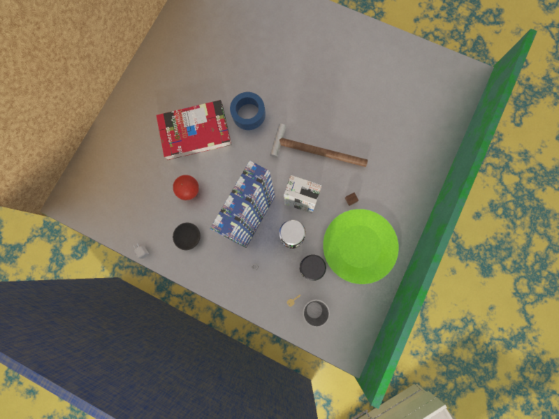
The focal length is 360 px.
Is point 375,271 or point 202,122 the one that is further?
point 202,122

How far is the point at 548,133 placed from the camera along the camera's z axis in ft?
6.72

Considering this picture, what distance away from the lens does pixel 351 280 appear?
1.09 meters

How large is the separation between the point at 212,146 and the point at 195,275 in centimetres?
42.3

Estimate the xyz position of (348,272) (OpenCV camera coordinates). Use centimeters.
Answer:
(21.3, 19.6, 110.3)

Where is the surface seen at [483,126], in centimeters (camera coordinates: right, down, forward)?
(59.5, -24.4, 104.1)

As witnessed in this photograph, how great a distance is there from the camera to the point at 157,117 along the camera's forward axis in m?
1.19

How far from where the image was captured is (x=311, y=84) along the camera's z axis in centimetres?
122.6

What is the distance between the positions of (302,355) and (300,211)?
106.4cm

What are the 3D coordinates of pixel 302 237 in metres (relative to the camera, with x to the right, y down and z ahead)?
(0.066, 0.077, 0.997)

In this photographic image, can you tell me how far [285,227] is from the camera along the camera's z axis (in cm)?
100.4

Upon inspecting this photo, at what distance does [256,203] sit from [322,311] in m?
0.42

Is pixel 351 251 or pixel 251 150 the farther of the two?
pixel 251 150

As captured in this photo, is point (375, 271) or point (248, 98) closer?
point (375, 271)

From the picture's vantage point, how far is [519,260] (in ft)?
6.34

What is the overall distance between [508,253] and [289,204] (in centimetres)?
148.9

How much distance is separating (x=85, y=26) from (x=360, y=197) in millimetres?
964

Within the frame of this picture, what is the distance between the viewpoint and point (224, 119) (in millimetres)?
1180

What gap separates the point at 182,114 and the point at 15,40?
0.46 meters

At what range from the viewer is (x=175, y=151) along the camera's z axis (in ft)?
3.83

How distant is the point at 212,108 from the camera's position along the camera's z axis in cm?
118.8
